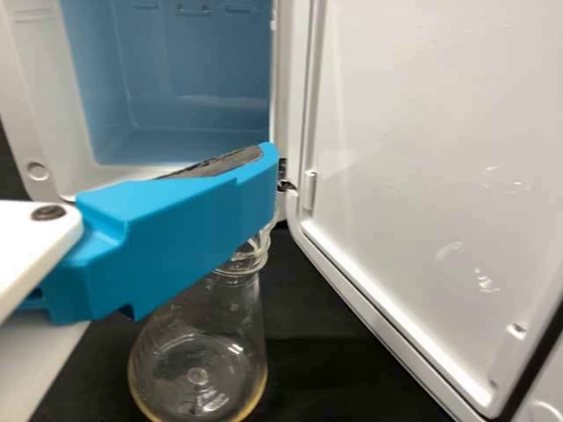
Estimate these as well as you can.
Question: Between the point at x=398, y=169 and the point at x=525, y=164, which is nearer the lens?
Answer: The closer one is the point at x=525, y=164.

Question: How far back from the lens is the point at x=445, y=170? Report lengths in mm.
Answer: Estimated at 189 mm.

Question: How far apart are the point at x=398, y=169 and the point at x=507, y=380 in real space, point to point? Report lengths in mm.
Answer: approx 116 mm

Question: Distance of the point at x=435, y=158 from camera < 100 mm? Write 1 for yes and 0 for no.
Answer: 0

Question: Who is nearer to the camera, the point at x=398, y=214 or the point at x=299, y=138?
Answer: Should be the point at x=398, y=214.

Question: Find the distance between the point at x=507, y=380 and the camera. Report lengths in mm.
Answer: The point at x=507, y=380 sits about 176 mm away.

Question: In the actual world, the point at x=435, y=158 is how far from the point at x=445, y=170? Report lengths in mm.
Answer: Straight line: 8 mm.

